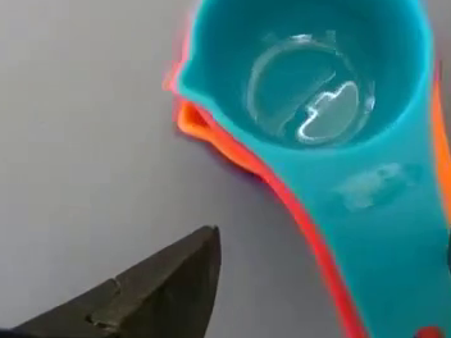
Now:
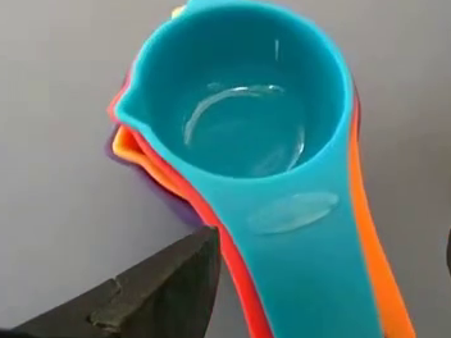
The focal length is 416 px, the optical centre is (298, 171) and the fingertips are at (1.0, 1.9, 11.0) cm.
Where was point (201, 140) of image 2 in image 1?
[265, 102]
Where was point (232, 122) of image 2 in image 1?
[297, 80]
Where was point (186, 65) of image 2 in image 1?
[240, 20]
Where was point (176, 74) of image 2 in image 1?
[231, 31]
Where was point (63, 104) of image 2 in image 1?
[112, 67]
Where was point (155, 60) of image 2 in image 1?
[210, 21]
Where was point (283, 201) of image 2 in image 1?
[364, 175]
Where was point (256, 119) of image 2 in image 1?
[323, 75]
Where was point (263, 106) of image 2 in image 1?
[330, 60]
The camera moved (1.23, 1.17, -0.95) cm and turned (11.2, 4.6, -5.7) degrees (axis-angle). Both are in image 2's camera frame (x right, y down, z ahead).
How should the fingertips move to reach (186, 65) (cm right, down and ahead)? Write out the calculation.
Same point in image 1: (240, 20)
Lens distortion: small
With the camera's turn undone = (240, 20) rotated by (-11.2, -4.6, 5.7) degrees = (220, 99)
Shift in x = 220 − 186 = 34 px
Pixels from centre = 220 − 298 = -78 px
Depth = (focal length × move right − pixels from centre × move ahead) / shift = (416 × 1.23 − (-78) × (-0.95)) / 34 = (511.68 − 74.1) / 34 = 437.58 / 34 = 12.9 cm
Right of the camera = (x − centre x) × depth / focal length = (186 − 298) × 12.9 / 416 = -3.5 cm
Down from the camera = (y − centre y) × depth / focal length = (65 − 171) × 12.9 / 416 = -3.3 cm
From the fingertips = (right, down, depth) − fingertips = (-3.5, -3.3, 12.9) − (1.0, 1.9, 11.0) = (-4.5, -5.2, 1.9) cm
Would the fingertips close on that exact spot? no
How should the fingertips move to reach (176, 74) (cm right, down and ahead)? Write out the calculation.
Same point in image 1: (231, 31)
Lens distortion: small
With the camera's turn undone = (231, 31) rotated by (-11.2, -4.6, 5.7) degrees = (210, 108)
Shift in x = 210 − 176 = 34 px
Pixels from centre = 210 − 298 = -88 px
Depth = (focal length × move right − pixels from centre × move ahead) / shift = (416 × 1.23 − (-88) × (-0.95)) / 34 = (511.68 − 83.6) / 34 = 428.08 / 34 = 12.6 cm
Right of the camera = (x − centre x) × depth / focal length = (176 − 298) × 12.6 / 416 = -3.7 cm
Down from the camera = (y − centre y) × depth / focal length = (74 − 171) × 12.6 / 416 = -2.9 cm
From the fingertips = (right, down, depth) − fingertips = (-3.7, -2.9, 12.6) − (1.0, 1.9, 11.0) = (-4.7, -4.8, 1.6) cm
Would the fingertips close on that exact spot? no
